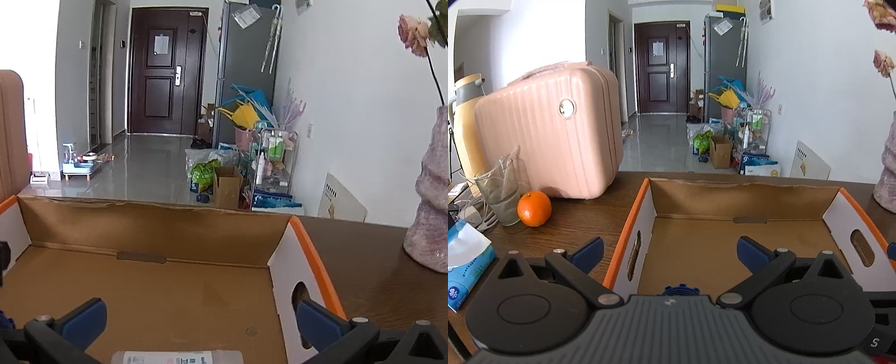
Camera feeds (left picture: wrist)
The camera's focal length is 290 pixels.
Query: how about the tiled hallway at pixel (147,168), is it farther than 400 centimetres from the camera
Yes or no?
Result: No.
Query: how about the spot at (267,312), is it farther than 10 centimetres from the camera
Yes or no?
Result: Yes.
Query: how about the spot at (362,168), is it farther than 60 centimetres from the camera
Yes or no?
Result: Yes.
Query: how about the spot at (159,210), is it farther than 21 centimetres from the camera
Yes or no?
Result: Yes.
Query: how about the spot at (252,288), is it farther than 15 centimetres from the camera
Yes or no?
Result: Yes.
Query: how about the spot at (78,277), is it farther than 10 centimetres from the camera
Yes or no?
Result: Yes.
